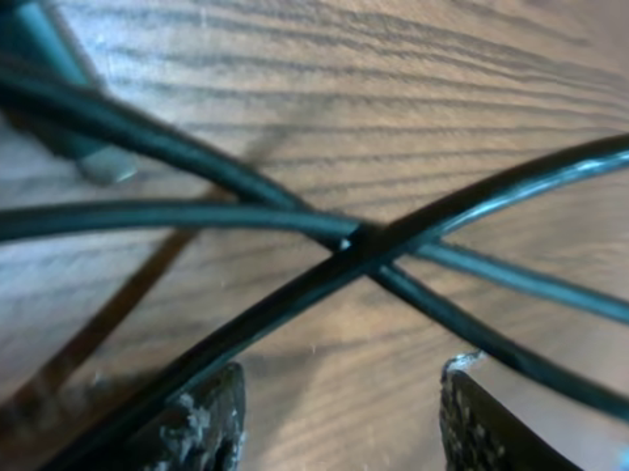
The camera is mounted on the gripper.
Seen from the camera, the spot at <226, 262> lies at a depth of 9.4cm.
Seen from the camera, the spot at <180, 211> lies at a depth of 8.3cm.
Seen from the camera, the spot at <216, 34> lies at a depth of 8.3cm.
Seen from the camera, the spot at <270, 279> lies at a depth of 10.3cm.
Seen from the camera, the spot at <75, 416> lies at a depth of 7.9cm.
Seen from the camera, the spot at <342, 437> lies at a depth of 13.5cm.
